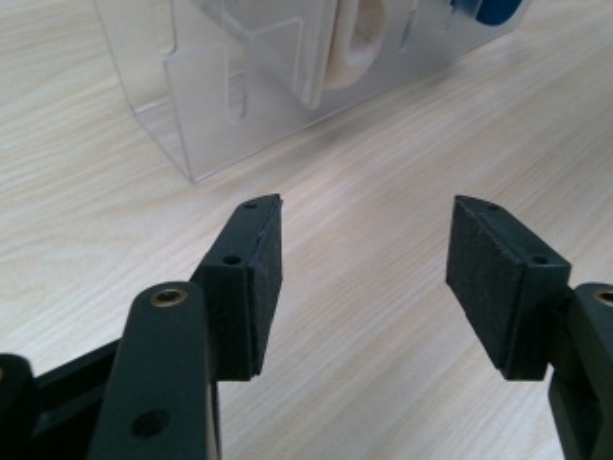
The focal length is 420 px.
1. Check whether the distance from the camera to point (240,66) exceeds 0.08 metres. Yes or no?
Yes.
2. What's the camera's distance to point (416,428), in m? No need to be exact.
0.15 metres.
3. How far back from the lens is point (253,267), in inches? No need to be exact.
3 inches.
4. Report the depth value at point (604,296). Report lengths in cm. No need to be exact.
7 centimetres.
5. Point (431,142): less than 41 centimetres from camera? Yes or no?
Yes.
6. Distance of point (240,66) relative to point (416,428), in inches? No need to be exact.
6 inches.
